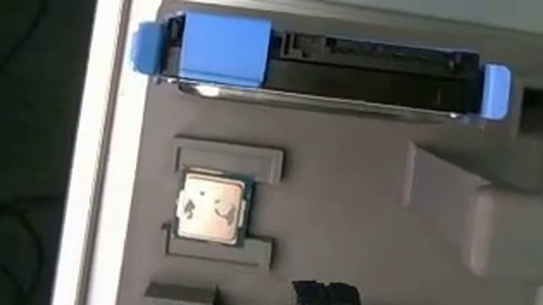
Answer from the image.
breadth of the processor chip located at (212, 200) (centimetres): 3.4
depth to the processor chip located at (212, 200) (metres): 0.345
